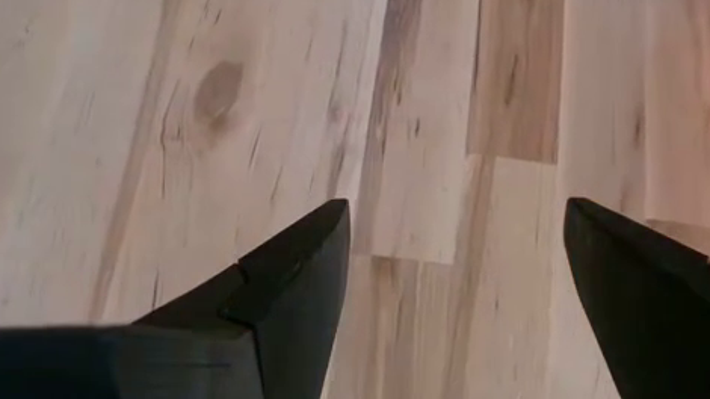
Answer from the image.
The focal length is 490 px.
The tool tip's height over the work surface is 10.2 centimeters.
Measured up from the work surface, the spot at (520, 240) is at 0.0 centimeters.
